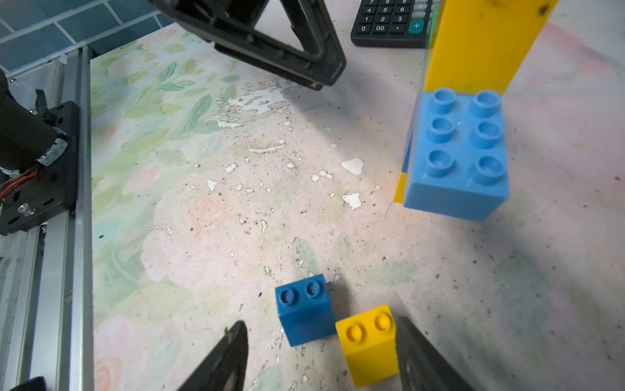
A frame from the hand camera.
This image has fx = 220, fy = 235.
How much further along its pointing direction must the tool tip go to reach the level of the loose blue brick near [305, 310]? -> Approx. 0.028 metres
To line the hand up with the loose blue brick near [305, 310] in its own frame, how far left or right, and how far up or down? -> 0.007 metres left / 0.024 metres down
